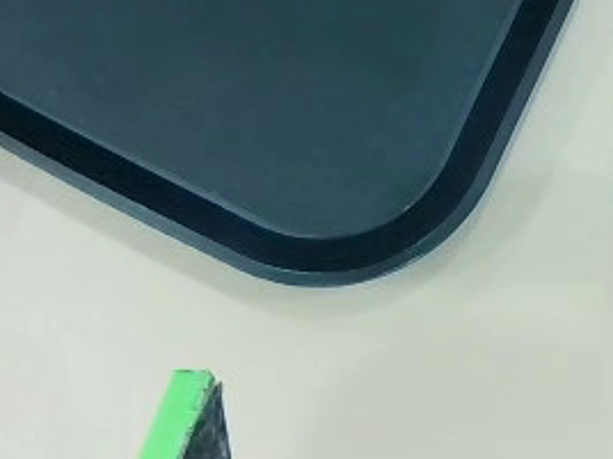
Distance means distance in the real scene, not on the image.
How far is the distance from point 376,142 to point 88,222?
0.332ft

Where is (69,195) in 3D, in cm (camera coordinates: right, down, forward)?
(-8.1, -1.0, 27.6)

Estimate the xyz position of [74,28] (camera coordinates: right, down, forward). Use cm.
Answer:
(-8.1, -6.6, 26.9)

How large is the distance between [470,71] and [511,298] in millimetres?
77

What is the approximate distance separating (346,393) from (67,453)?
103 mm

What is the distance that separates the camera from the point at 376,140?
10.50 inches

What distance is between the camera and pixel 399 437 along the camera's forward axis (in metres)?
0.276

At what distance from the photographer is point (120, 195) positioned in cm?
26.2

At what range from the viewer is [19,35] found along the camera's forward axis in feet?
0.887

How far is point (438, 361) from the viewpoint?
27.3 cm

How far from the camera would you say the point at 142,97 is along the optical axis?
0.270 m

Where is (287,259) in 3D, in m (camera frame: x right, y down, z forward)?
(-0.006, 0.010, 0.266)

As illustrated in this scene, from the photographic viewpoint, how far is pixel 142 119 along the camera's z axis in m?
0.270

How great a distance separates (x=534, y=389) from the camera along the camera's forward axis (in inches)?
10.74

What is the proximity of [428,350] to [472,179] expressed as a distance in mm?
60

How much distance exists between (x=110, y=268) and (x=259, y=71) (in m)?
0.083

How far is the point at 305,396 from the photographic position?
0.277 metres

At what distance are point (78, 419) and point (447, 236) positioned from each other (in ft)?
0.470
